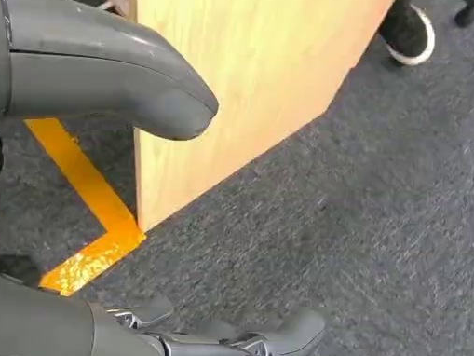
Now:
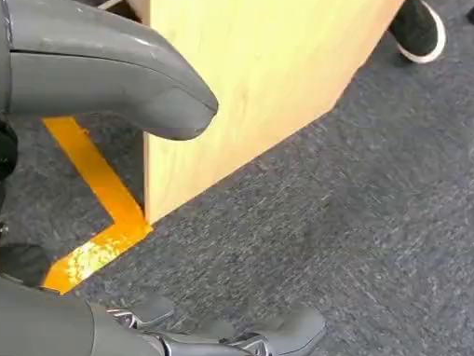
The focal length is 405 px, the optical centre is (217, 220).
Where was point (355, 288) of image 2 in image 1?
[355, 292]
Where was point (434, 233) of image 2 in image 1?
[432, 234]
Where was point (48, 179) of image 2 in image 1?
[38, 189]
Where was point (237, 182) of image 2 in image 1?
[231, 187]
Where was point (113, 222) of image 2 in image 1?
[105, 231]
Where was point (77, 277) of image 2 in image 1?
[69, 288]
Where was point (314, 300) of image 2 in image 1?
[313, 305]
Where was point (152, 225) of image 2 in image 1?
[145, 233]
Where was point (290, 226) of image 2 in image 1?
[286, 231]
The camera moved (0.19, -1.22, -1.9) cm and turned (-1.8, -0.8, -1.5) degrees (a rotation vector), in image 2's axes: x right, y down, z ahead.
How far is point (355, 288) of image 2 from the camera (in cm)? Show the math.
Match in image 1: (355, 292)
Lens distortion: small
With the camera's turn undone = (355, 292) rotated by (1.8, 0.8, 1.5) degrees = (359, 283)
Shift in y = 283 - 288 = -5 px, too small to triangulate
Depth ~ 80.2 cm
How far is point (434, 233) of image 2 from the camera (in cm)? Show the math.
Match in image 1: (432, 234)
Lens distortion: small
With the camera's turn undone = (432, 234) rotated by (1.8, 0.8, 1.5) degrees = (439, 227)
Shift in y = 227 - 233 = -6 px, too small to triangulate
Depth ~ 88.1 cm
